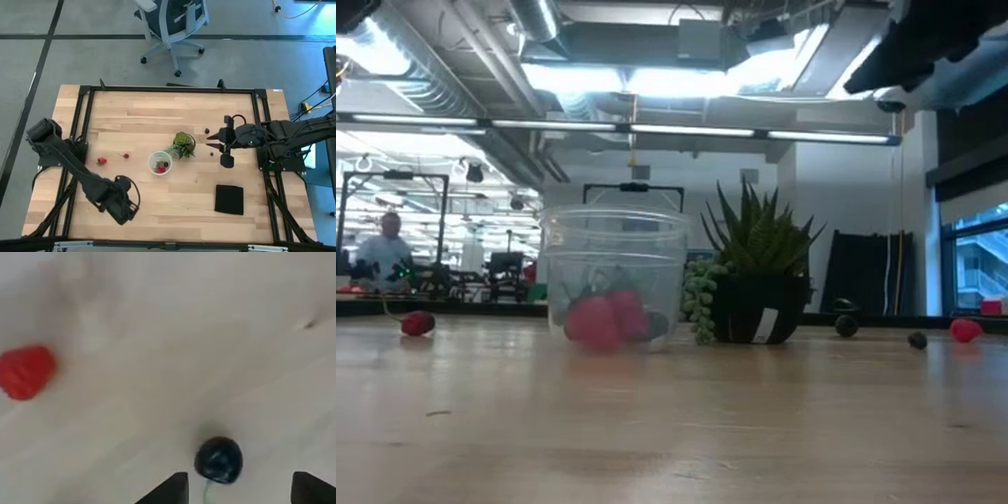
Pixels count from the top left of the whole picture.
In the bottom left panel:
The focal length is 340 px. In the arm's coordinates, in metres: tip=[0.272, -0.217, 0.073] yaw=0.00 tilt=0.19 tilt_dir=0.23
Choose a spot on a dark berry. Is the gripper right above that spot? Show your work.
Dark berry: at (219, 460)
Where the gripper would land: (193, 417)
Error right in the image ≈ 0.013 m
Error up in the image ≈ -0.021 m
Image right, in the arm's axes = (cos(yaw), sin(yaw)) = (cos(0.00), sin(0.00)) = (1.000, 0.000)
Image up, in the arm's axes = (-sin(yaw), cos(yaw)) = (0.000, 1.000)
Move = error right × image right + error up × image up = 0.013 × (1.000, 0.000) + (-0.021) × (0.000, 1.000) = (0.013, -0.021) m
Target = tip + move = (0.272, -0.217) + (0.013, -0.021) = (0.285, -0.238) m
Distance to move = √(0.013² + (-0.021)²) = 0.025 m
Lined up (within 0.02 m)? 0.025 ≥ 0.02, so no
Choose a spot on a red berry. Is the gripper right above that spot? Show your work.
Red berry: at (23, 371)
Where the gripper would land: (193, 417)
Error right in the image ≈ -0.083 m
Error up in the image ≈ 0.029 m
Image right, in the arm's axes = (cos(yaw), sin(yaw)) = (cos(0.00), sin(0.00)) = (1.000, 0.000)
Image up, in the arm's axes = (-sin(yaw), cos(yaw)) = (0.000, 1.000)
Move = error right × image right + error up × image up = -0.083 × (1.000, 0.000) + 0.029 × (0.000, 1.000) = (-0.083, 0.029) m
Target = tip + move = (0.272, -0.217) + (-0.083, 0.029) = (0.189, -0.188) m
Distance to move = √((-0.083)² + 0.029²) = 0.088 m
Lined up (within 0.02 m)? 0.088 ≥ 0.02, so no
